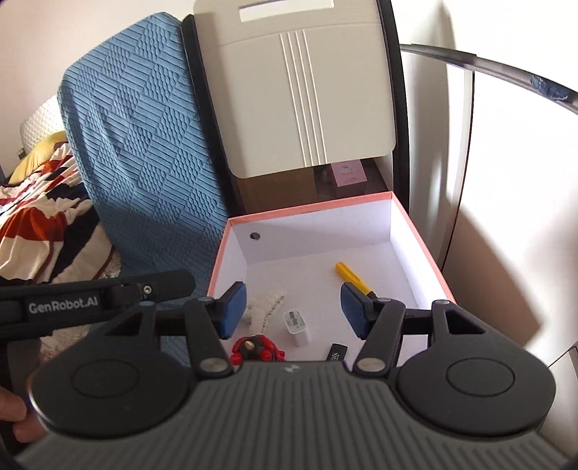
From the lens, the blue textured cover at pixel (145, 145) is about 45 centimeters away.
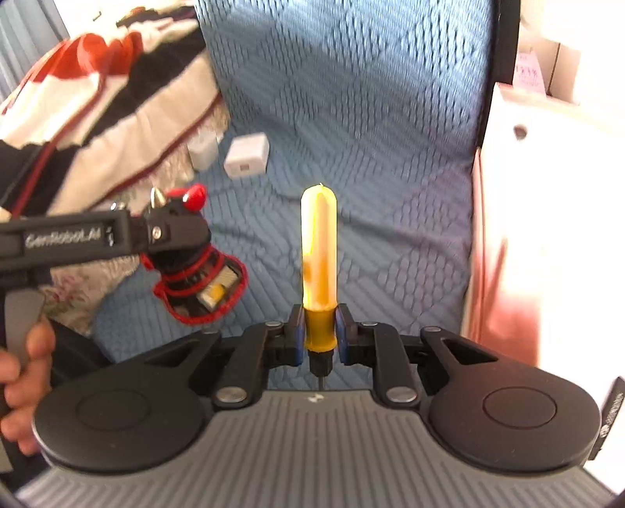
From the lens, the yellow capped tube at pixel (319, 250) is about 12 centimeters away.
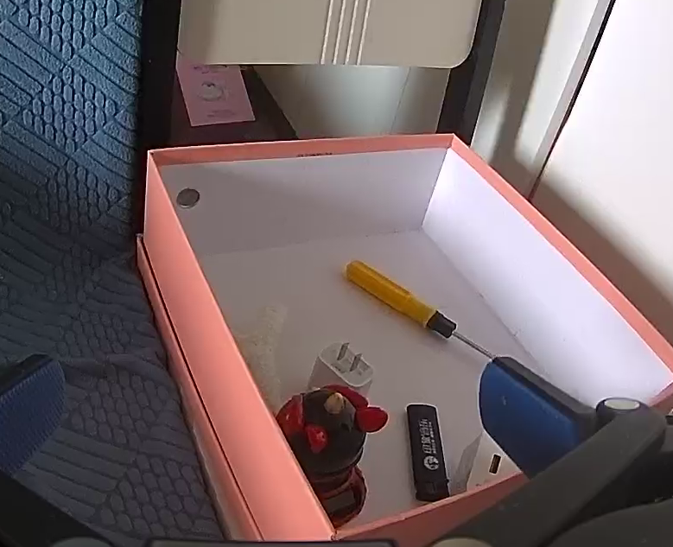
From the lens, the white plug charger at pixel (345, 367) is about 46 centimeters away.
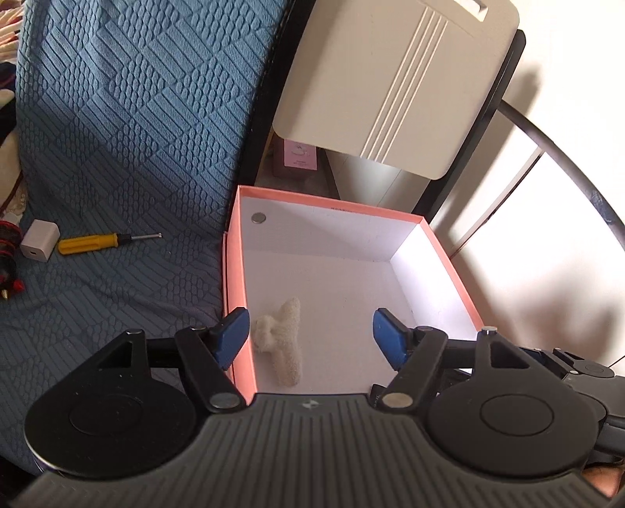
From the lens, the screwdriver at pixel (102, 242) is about 33 centimeters away.
